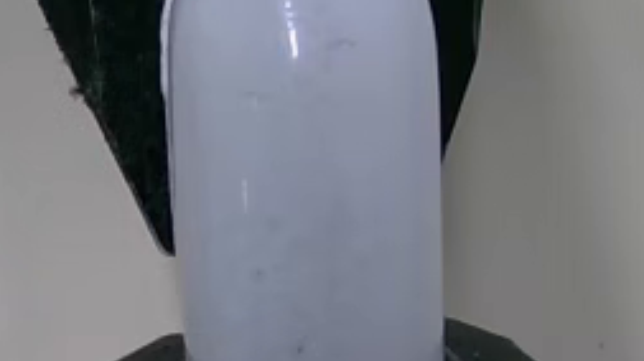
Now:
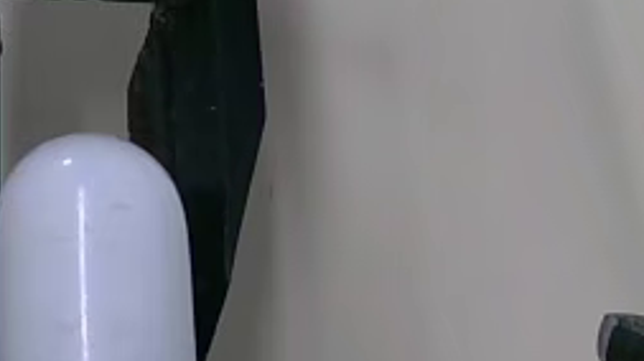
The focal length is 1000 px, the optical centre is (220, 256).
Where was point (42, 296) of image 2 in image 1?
moved
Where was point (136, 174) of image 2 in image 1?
moved
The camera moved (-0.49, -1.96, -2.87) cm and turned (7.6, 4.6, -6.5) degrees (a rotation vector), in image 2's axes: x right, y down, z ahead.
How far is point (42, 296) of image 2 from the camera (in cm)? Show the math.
Same point in image 1: it moved, so can't triangulate
Estimated depth ≈ 9.7 cm
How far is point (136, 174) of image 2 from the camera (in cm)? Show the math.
Same point in image 1: it moved, so can't triangulate
Estimated depth ≈ 10.7 cm
